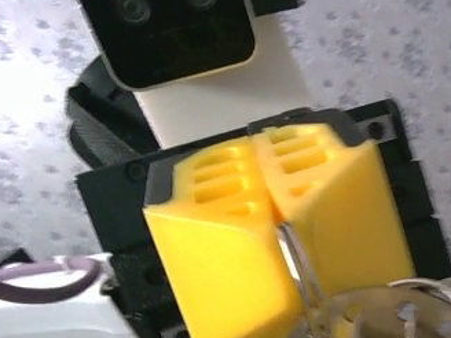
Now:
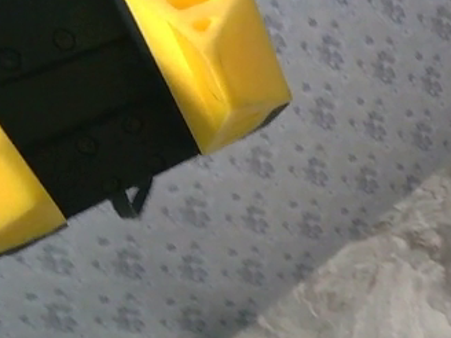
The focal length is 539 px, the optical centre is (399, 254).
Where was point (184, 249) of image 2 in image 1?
hidden
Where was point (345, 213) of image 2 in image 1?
out of view
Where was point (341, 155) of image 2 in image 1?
out of view
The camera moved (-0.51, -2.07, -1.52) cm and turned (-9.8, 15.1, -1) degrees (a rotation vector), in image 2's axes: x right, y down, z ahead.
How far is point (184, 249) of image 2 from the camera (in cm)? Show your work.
In image 1: hidden, so can't triangulate
Depth ≈ 77.1 cm
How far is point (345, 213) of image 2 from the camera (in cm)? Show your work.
In image 1: out of view, so can't triangulate
Depth ≈ 86.8 cm
